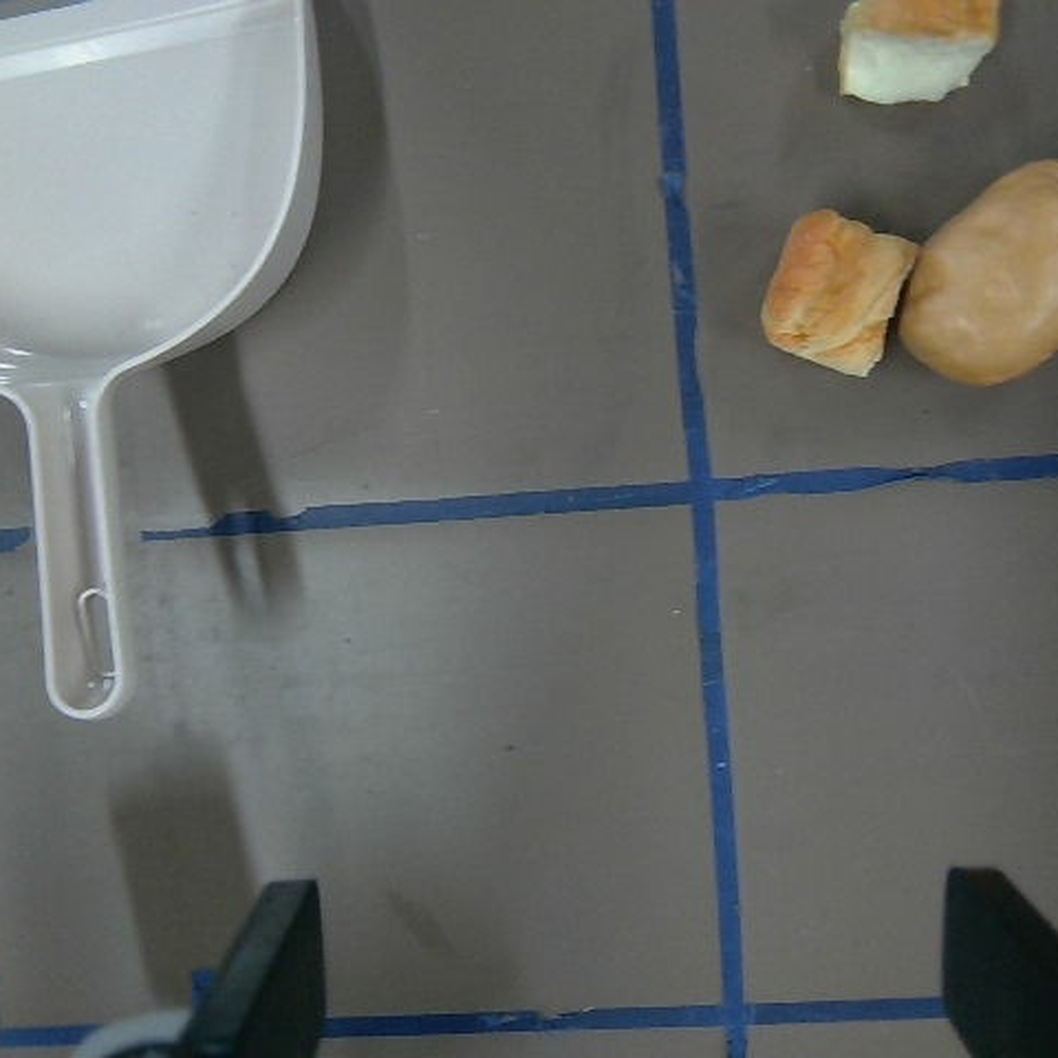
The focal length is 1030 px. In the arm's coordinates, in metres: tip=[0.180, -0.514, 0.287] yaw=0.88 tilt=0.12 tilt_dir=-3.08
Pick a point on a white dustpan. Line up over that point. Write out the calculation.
White dustpan: pixel (82, 186)
Spot straight below the gripper: (633, 642)
Error right in the picture ≈ -0.235 m
Error up in the picture ≈ 0.204 m
Picture right, in the arm's axes = (cos(yaw), sin(yaw)) = (cos(0.88), sin(0.88)) = (0.637, 0.771)
Picture up, in the arm's axes = (-sin(yaw), cos(yaw)) = (-0.771, 0.637)
Move = error right × picture right + error up × picture up = -0.235 × (0.637, 0.771) + 0.204 × (-0.771, 0.637) = (-0.307, -0.051) m
Target = tip + move = (0.180, -0.514) + (-0.307, -0.051) = (-0.127, -0.565) m
Length of the move = √((-0.307)² + (-0.051)²) = 0.311 m
Lined up before moving (within 0.02 m)? 0.311 ≥ 0.02, so no
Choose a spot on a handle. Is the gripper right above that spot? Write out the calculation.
Handle: pixel (67, 417)
Spot straight below the gripper: (633, 642)
Error right in the picture ≈ -0.214 m
Error up in the picture ≈ 0.099 m
Picture right, in the arm's axes = (cos(yaw), sin(yaw)) = (cos(0.88), sin(0.88)) = (0.637, 0.771)
Picture up, in the arm's axes = (-sin(yaw), cos(yaw)) = (-0.771, 0.637)
Move = error right × picture right + error up × picture up = -0.214 × (0.637, 0.771) + 0.099 × (-0.771, 0.637) = (-0.213, -0.102) m
Target = tip + move = (0.180, -0.514) + (-0.213, -0.102) = (-0.033, -0.616) m
Length of the move = √((-0.213)² + (-0.102)²) = 0.236 m
Lined up (within 0.02 m)? 0.236 ≥ 0.02, so no
